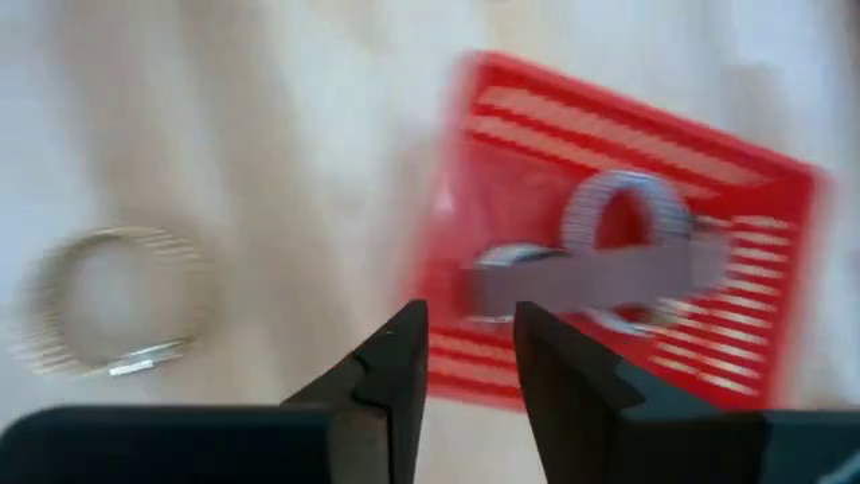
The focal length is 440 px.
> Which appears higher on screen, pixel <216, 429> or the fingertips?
the fingertips
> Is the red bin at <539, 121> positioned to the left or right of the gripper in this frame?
right
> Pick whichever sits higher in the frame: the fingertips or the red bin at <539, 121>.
the red bin at <539, 121>
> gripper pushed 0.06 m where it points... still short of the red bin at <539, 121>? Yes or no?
yes
